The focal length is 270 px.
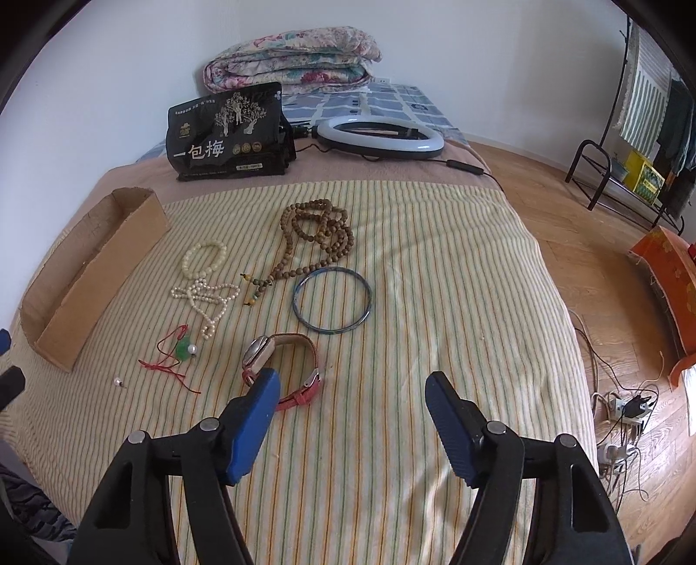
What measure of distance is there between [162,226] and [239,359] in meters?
0.236

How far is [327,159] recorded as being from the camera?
0.408 metres

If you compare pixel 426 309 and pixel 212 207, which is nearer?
pixel 426 309

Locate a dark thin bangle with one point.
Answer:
(332,306)

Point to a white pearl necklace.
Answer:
(204,293)

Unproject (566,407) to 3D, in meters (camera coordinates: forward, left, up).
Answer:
(0.174, -0.201, -0.098)

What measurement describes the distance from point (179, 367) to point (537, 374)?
1.046 ft

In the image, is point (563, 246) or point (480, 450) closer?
point (480, 450)

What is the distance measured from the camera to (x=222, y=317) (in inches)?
8.86

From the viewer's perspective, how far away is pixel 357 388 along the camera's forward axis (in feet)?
0.633

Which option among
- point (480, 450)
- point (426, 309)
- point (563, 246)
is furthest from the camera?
point (563, 246)

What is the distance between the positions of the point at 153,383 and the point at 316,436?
15.4 cm

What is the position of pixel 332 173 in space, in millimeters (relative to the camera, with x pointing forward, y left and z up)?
(376, 27, 197)

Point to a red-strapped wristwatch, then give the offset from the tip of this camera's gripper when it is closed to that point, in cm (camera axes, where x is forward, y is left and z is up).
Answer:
(283, 363), offset (7.5, 5.4, -1.2)

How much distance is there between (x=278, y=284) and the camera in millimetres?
246

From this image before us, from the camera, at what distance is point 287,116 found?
0.641 metres

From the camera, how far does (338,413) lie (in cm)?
18.2

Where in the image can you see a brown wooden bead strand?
(319, 234)

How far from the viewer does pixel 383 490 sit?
0.484ft

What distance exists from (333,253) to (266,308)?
0.290 ft

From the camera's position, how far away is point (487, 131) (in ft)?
4.235
